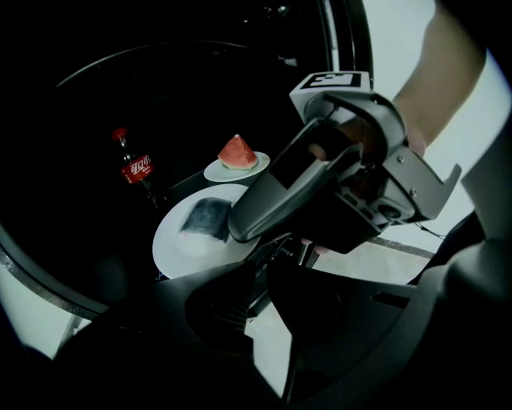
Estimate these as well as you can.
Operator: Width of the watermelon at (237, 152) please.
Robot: Around 6.4 centimetres across.
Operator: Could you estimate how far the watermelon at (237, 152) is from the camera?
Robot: 22.3 centimetres from the camera.
